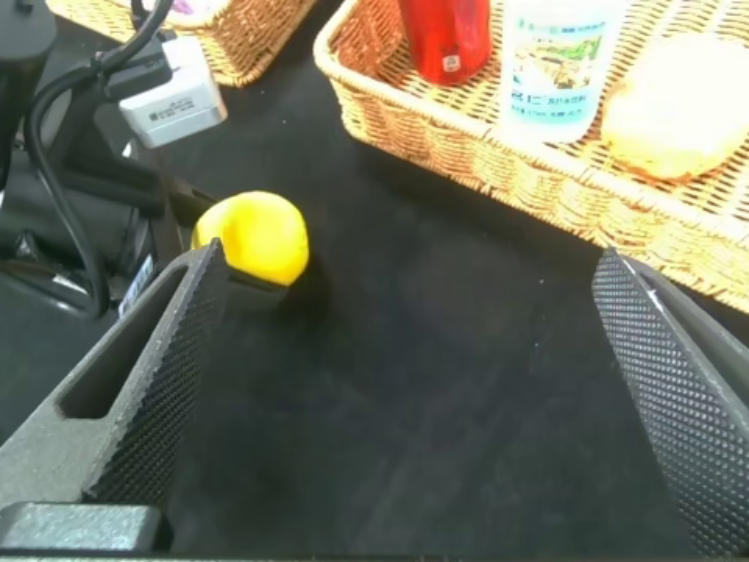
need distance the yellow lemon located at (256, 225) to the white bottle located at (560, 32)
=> 18.9 centimeters
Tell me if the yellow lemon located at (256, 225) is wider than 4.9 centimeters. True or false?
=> true
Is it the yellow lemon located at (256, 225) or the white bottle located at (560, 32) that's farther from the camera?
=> the yellow lemon
